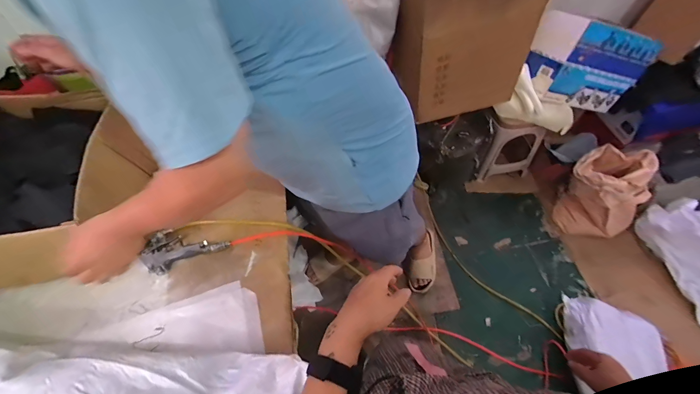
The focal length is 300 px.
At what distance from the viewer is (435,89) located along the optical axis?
119.5 cm

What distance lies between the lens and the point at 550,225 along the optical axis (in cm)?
164.3

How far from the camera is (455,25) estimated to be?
98.0 cm

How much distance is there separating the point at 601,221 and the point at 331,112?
1618mm

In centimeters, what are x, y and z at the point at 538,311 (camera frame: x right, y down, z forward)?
(89.9, 54.6, 140.5)

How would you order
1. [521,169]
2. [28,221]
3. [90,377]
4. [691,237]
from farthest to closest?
1. [521,169]
2. [691,237]
3. [28,221]
4. [90,377]

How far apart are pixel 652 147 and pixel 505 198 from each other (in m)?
0.702

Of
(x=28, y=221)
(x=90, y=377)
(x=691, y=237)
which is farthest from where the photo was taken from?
(x=691, y=237)

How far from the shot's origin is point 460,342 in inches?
54.57

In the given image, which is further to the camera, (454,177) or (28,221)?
(454,177)

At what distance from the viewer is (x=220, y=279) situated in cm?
70.2

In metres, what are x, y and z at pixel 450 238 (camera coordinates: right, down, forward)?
(0.552, 0.227, 1.614)

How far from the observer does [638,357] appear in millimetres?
1174

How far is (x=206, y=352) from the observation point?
56.0 centimetres

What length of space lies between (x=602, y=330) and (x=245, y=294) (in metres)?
1.411

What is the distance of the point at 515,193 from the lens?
70.40 inches

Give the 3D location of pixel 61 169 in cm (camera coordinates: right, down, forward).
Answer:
(-69.9, -6.7, 71.4)

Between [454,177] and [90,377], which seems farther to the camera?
[454,177]

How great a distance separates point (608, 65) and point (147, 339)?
6.328 ft

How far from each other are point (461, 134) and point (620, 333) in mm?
1053

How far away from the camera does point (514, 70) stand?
129.5 cm

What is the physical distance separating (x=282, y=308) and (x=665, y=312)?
1.644 metres
